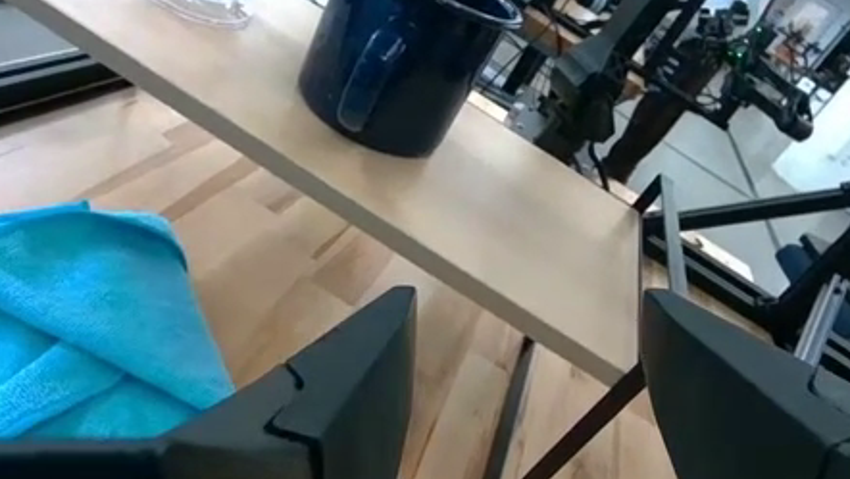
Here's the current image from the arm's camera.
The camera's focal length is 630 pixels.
Question: What distance along the pointing axis separates the jaws from the handle at (383, 50)? Tell me briefly.
Answer: 7.9 in.

Question: So is the handle at (383, 50) left of the fingers, or right of them? Tell me briefly.
Answer: Left for the handle at (383, 50).

Question: Could you tell me how far to the left or right the black mug at (416, 16) is from the fingers? Tell me briefly.
Answer: Looks like 1.6 in left.

Question: Work out how much the end effector should move sideways and vertically to point at the cloth at (37, 339). Tell me briefly.
Answer: It needs 8.8 in left and 4.1 in down.

Question: Distance the end effector must still advance to draw level with the black mug at (416, 16)? Tell me briefly.
Answer: About 7.9 in along the axis.

Question: What's the range from the camera to the cloth at (37, 339)? Tell me briefly.
Answer: About 11.6 in.

